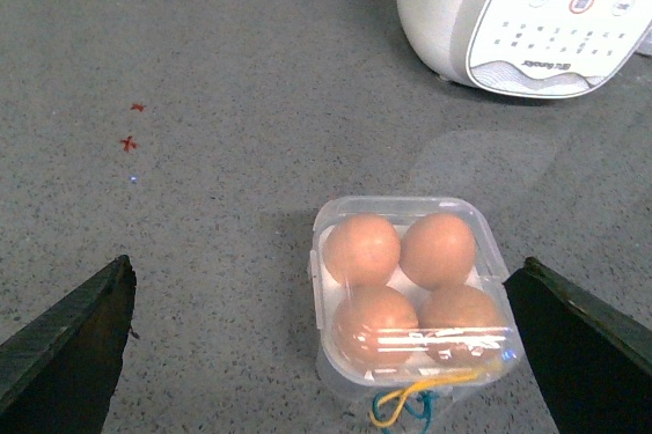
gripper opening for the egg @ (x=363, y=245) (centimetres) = 4.2
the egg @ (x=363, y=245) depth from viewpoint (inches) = 9.6
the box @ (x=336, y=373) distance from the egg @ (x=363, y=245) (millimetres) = 65
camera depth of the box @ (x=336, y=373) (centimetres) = 22.6
